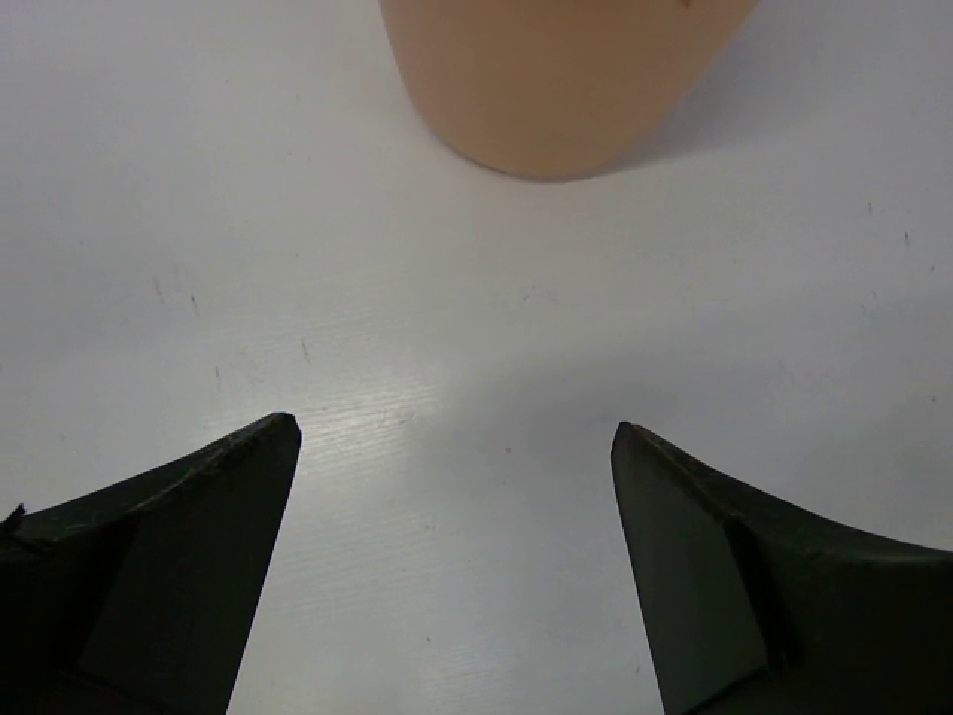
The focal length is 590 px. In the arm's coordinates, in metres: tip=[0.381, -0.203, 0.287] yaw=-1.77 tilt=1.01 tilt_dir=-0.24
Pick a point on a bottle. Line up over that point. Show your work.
Bottle: at (541, 88)
Going straight down, the gripper lands at: (445, 434)
Offset right in the image ~ 0.042 m
Offset up in the image ~ 0.169 m
Image right, in the arm's axes = (cos(yaw), sin(yaw)) = (cos(-1.77), sin(-1.77)) = (-0.198, -0.980)
Image up, in the arm's axes = (-sin(yaw), cos(yaw)) = (0.980, -0.198)
Move = offset right * image right + offset up * image up = 0.042 * (-0.198, -0.980) + 0.169 * (0.980, -0.198) = (0.157, -0.075) m
New position = tip + move = (0.381, -0.203) + (0.157, -0.075) = (0.538, -0.278) m
Length of the move = sqrt(0.157**2 + (-0.075)**2) = 0.174 m
Lined up before the move (within 0.02 m)? 0.174 >= 0.02, so no
